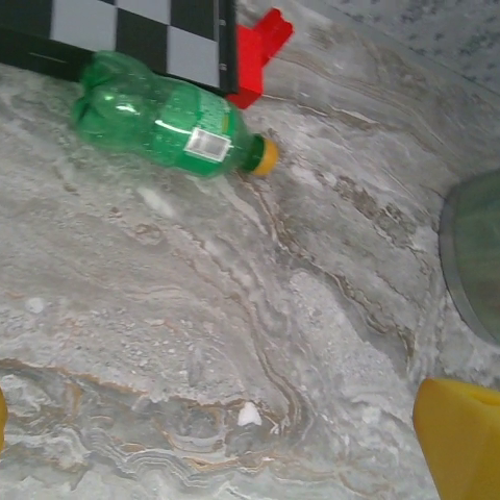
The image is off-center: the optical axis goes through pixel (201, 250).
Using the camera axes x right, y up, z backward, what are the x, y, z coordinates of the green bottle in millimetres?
(-43, 87, -253)
